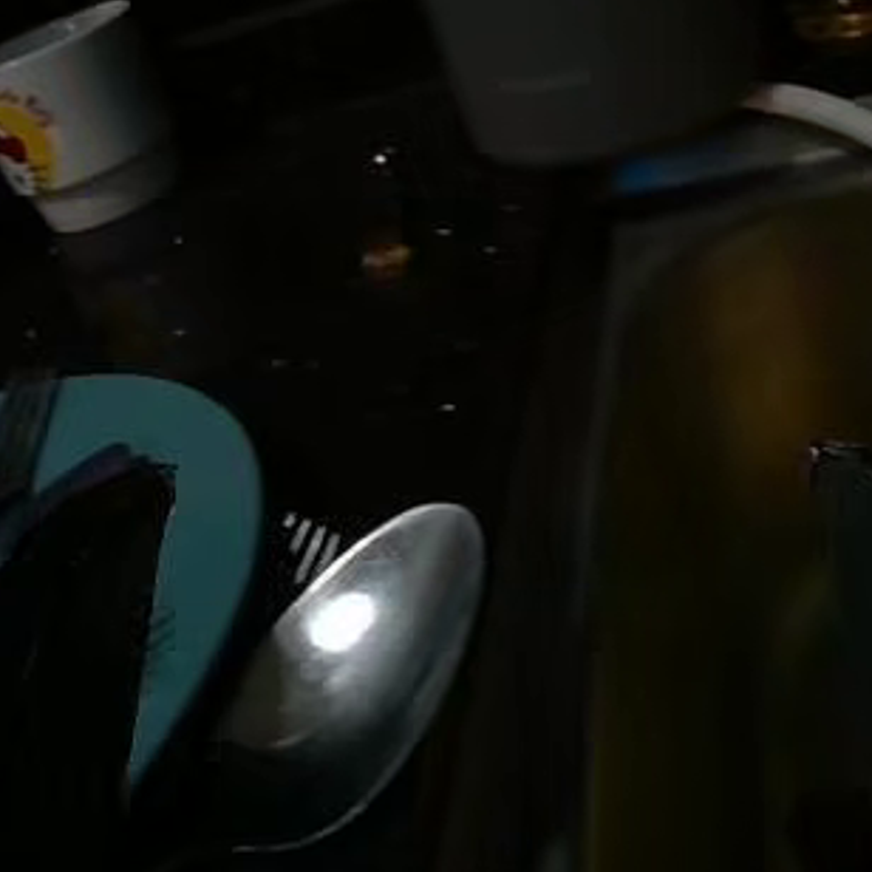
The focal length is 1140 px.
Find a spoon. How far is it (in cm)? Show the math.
Pixel: (346, 658)
Edge pixels: (254, 845), (448, 506)
Span in the image = √((448 − 254)² + (845 − 506)²) = 391 px
True span ≈ 6.3 cm
Distance from the camera = focal length × true span / span in the image = 1140 × 6.3 / 391 = 18.4 cm
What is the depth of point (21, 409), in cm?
33.1
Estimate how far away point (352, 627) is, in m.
0.191
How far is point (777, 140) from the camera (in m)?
0.399
